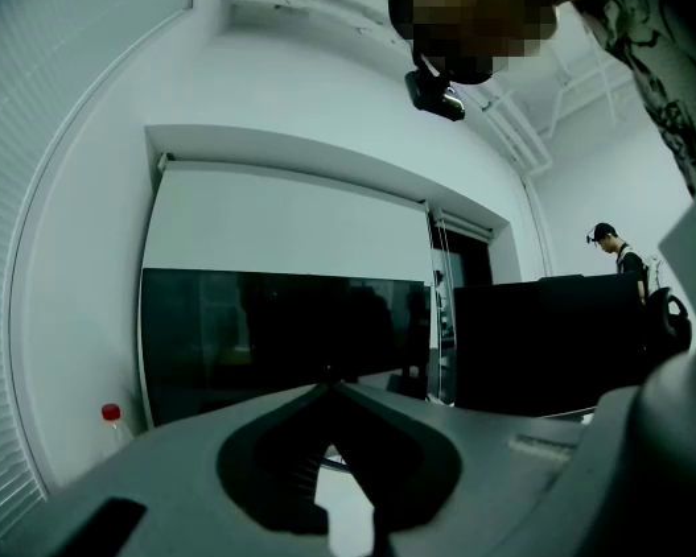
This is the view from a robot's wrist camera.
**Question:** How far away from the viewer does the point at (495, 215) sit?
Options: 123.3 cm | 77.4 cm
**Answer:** 123.3 cm

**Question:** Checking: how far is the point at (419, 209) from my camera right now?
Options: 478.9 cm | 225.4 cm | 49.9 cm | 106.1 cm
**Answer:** 106.1 cm

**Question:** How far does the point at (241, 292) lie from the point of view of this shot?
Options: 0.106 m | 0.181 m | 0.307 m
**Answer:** 0.307 m

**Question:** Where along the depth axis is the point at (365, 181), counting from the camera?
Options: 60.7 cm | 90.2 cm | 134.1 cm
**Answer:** 90.2 cm

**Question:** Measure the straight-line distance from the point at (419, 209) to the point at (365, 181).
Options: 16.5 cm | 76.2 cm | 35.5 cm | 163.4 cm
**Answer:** 35.5 cm

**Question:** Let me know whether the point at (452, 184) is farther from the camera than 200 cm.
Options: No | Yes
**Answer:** No

